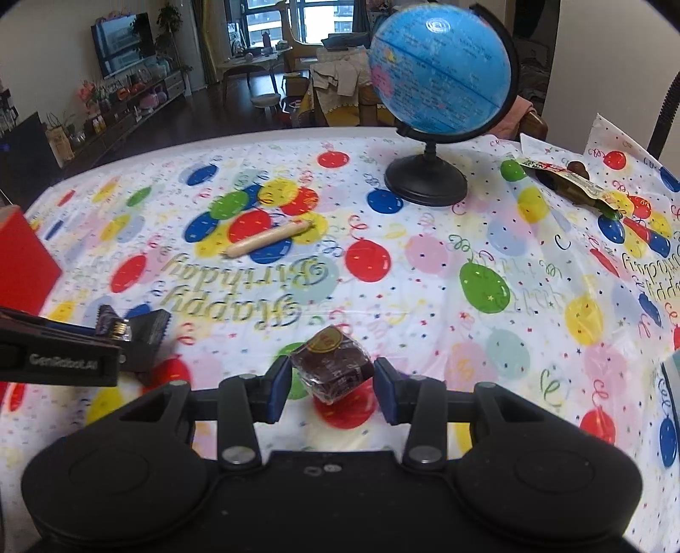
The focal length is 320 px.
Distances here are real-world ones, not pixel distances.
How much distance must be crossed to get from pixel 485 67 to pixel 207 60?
187.13 inches

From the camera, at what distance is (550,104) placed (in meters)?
0.698

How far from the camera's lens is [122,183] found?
0.402 m

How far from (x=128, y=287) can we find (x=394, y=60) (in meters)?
0.312

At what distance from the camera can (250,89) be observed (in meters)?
3.065

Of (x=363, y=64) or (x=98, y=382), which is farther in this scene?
(x=363, y=64)

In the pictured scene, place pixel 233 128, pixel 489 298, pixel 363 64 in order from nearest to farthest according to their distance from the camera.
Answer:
pixel 489 298 → pixel 363 64 → pixel 233 128

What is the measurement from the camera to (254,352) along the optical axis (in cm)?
21.3

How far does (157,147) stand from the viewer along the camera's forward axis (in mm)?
2281

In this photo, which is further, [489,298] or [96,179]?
[96,179]

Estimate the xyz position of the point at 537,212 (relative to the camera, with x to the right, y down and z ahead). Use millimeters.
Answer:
(213, -81, 275)

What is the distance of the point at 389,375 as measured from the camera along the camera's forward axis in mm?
107

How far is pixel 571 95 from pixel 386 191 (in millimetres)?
812

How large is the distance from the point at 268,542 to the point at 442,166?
0.366m

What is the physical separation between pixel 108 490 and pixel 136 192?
1.479ft

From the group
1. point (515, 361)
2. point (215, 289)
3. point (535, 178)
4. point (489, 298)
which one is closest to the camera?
point (515, 361)

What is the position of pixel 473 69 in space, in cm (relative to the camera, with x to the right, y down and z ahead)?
(10.9, -17.2, 18.6)

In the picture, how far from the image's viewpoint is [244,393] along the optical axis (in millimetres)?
86

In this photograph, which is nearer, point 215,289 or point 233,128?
point 215,289

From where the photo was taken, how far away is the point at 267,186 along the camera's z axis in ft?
1.134

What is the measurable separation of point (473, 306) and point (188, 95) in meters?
4.603

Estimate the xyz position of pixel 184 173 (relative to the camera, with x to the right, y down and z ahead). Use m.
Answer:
(-0.210, -0.164, 0.390)

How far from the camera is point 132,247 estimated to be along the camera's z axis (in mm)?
297
